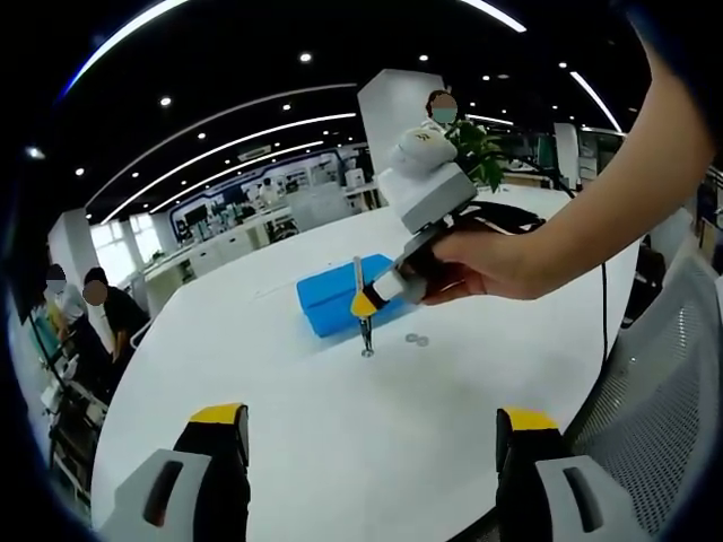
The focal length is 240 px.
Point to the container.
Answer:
[327, 303]

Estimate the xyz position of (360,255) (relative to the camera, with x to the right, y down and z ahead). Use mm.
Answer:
(-37, -98, 619)

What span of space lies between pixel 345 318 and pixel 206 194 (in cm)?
547.4

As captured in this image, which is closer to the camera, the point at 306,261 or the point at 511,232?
the point at 511,232

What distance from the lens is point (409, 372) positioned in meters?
0.257

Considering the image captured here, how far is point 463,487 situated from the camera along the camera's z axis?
0.432ft

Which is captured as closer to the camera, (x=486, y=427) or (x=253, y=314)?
(x=486, y=427)

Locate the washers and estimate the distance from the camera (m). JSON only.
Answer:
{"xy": [417, 338], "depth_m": 0.304}

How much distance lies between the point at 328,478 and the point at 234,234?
272.5 centimetres

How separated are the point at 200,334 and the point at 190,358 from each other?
0.088 m

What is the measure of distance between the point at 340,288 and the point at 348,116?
5.067 m

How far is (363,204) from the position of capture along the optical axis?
3.778m

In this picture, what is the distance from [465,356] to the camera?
0.842 feet

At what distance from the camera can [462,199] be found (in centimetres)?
15.5

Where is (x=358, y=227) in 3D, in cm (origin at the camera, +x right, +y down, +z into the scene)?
(-6.5, -25.6, 90.4)

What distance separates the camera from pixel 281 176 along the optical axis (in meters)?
4.195

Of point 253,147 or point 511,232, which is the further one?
point 253,147

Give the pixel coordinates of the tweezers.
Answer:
[362,322]

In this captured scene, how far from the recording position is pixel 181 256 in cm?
216.4

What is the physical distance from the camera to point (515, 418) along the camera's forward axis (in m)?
0.079
